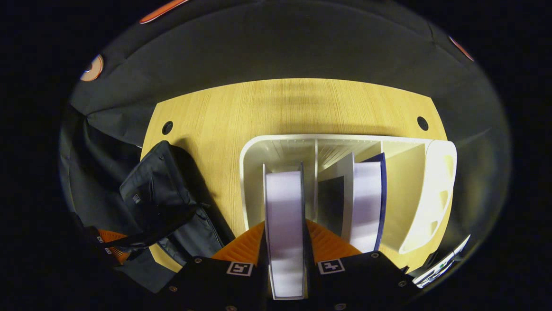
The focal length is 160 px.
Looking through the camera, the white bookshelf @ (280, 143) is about 7 in away.
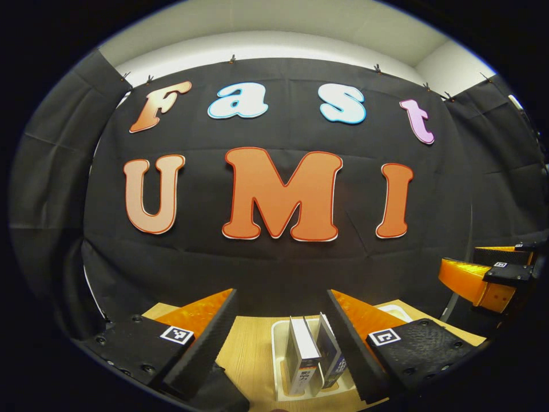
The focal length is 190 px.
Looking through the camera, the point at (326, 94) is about 22 in away.
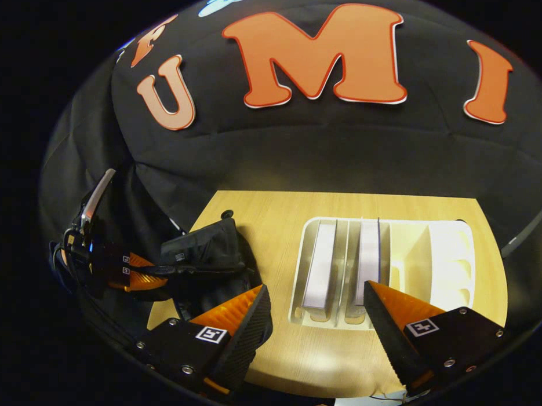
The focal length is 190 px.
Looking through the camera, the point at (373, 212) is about 20 in away.
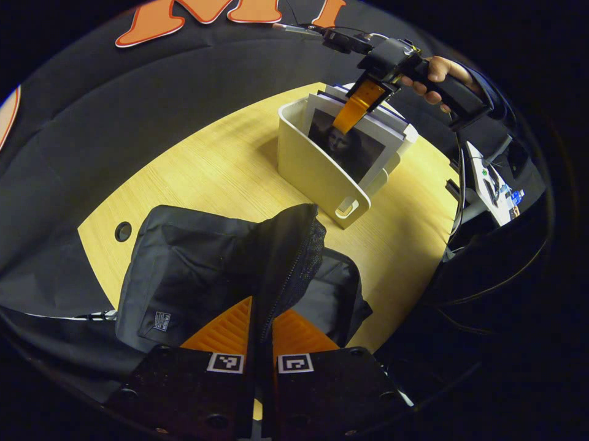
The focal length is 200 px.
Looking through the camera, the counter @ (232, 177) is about 18 in away.
